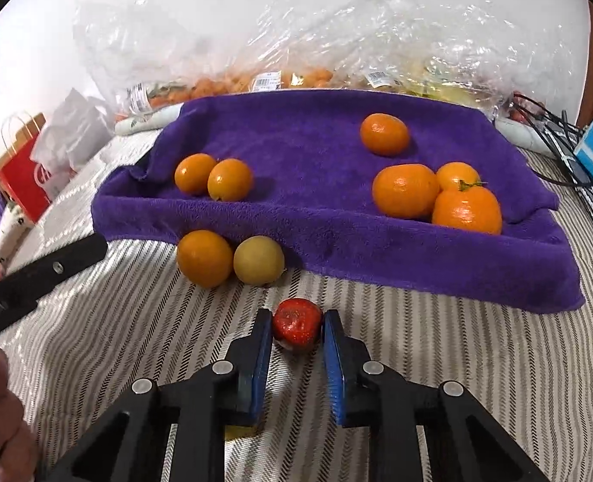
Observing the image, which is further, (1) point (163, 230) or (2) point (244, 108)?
(2) point (244, 108)

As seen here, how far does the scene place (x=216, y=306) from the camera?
143mm

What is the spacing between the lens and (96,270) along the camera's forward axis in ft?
0.571

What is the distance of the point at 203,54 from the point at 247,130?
0.755 feet

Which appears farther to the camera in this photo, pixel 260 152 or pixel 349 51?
pixel 349 51

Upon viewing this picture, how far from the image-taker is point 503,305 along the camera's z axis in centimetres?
11.8

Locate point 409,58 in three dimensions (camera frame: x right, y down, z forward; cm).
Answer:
(14.5, -23.8, 26.3)

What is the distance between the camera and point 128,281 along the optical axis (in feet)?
0.535

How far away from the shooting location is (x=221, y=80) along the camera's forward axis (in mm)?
384

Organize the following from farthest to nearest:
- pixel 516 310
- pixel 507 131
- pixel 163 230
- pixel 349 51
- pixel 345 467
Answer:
pixel 349 51 → pixel 507 131 → pixel 163 230 → pixel 516 310 → pixel 345 467

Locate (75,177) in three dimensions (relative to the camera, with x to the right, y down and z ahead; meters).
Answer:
(-0.374, -0.111, 0.323)

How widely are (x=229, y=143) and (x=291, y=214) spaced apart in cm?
17.3

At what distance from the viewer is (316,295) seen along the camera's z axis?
0.466 feet

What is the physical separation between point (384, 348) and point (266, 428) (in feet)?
0.221

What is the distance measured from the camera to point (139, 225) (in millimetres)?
174

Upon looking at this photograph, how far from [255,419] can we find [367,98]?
0.963 ft

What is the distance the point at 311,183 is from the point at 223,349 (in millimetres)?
134

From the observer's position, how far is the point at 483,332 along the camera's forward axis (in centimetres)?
11.1

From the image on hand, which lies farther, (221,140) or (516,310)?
(221,140)

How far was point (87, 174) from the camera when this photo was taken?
1.030 feet

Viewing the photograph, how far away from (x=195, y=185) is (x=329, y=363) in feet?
0.541

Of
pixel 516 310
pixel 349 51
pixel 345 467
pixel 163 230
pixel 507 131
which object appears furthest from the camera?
pixel 349 51

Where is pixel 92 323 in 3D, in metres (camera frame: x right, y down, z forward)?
(-0.145, 0.057, 0.141)
